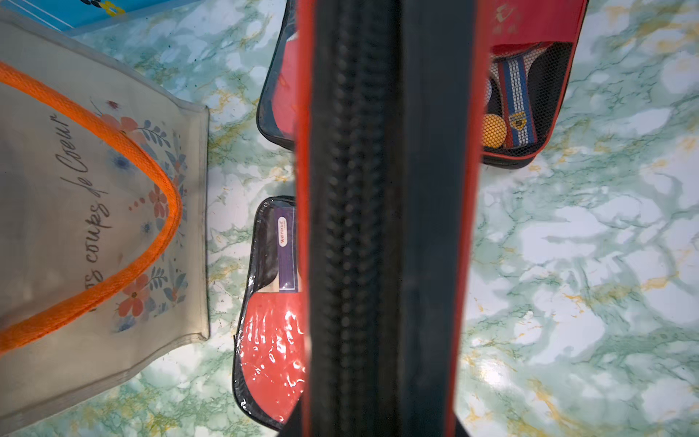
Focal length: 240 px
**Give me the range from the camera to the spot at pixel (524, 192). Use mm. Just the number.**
292

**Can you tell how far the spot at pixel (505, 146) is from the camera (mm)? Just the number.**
278

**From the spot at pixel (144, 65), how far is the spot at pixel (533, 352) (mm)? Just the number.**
703

